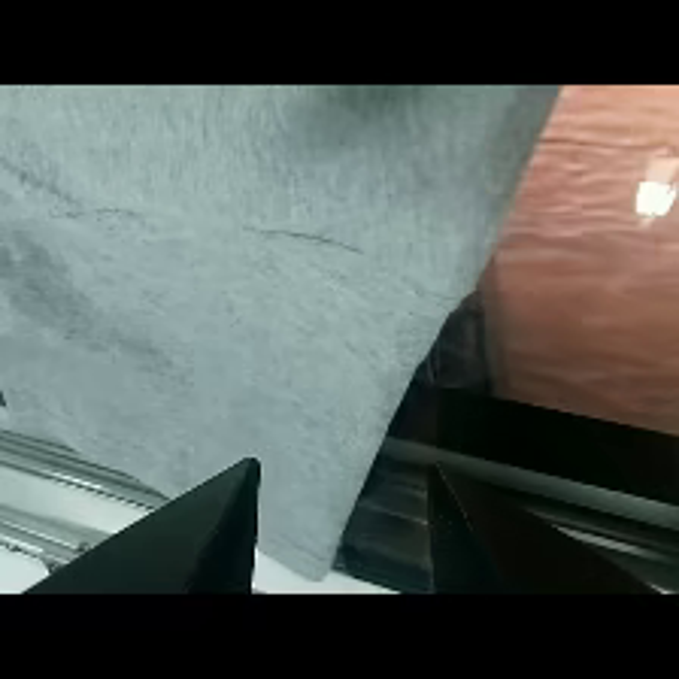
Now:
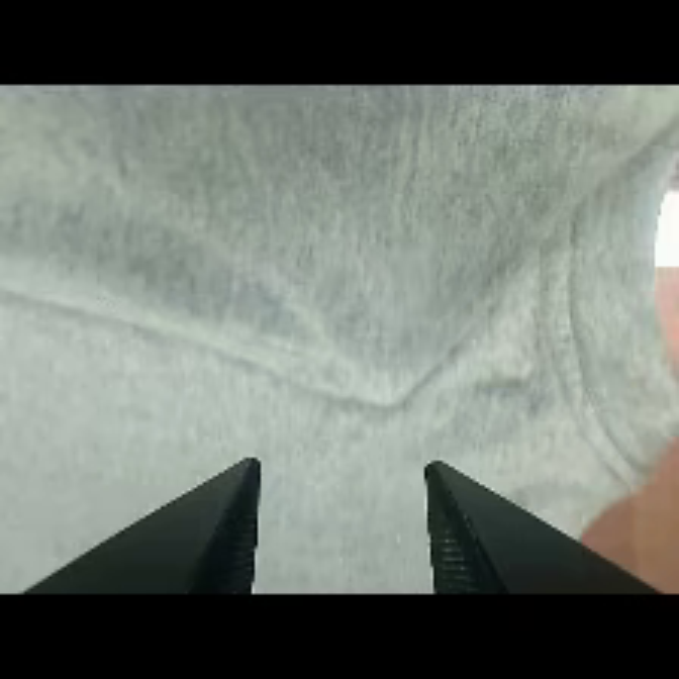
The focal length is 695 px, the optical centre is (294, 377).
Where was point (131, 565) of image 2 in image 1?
on the gripper
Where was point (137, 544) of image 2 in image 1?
on the gripper
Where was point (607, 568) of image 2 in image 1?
on the gripper
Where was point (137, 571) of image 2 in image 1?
on the gripper
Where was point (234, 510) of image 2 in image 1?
on the gripper
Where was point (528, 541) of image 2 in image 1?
on the gripper
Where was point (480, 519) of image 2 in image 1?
on the gripper
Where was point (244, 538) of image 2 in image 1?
on the gripper
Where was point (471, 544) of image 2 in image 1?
on the gripper
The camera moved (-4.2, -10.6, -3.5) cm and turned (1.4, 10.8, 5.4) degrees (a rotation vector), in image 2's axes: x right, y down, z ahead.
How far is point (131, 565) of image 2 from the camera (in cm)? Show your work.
Same point in image 1: it moves with the camera, so can't triangulate
Depth by eye: about 11.0 cm
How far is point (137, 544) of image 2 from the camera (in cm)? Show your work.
Same point in image 1: it moves with the camera, so can't triangulate
Depth by eye: about 11.8 cm
